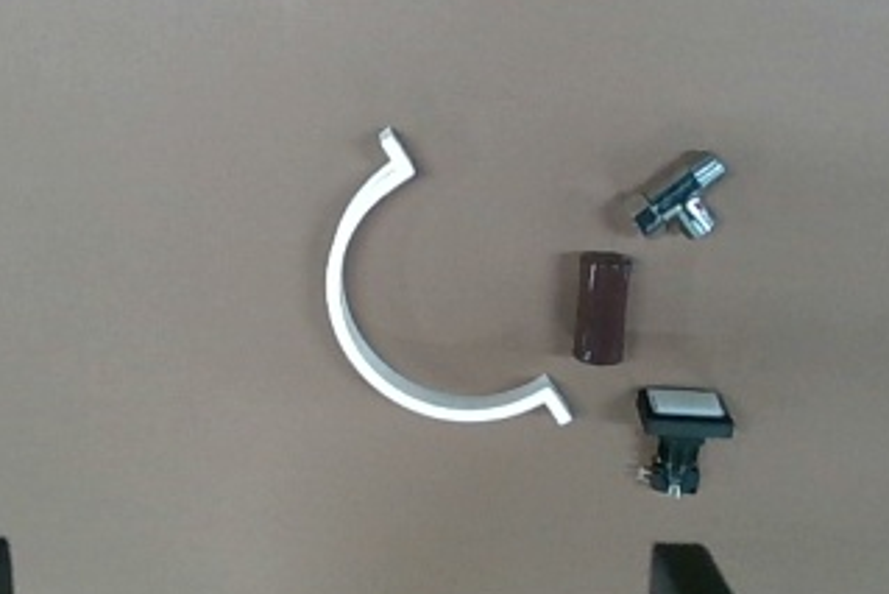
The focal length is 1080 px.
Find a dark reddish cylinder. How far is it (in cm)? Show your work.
Location: (603, 274)
Edge pixels: (596, 364), (607, 251)
Apparent size = √((607 − 596)² + (364 − 251)²) = 114 px
Actual size ≈ 6.6 cm
Distance = focal length × actual size ÷ apparent size = 1080 × 6.6 ÷ 114 = 62.5 cm
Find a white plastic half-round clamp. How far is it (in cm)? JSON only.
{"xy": [542, 391], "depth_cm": 62.7}
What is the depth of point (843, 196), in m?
0.620
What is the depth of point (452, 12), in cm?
60.7
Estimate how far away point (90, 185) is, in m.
0.633
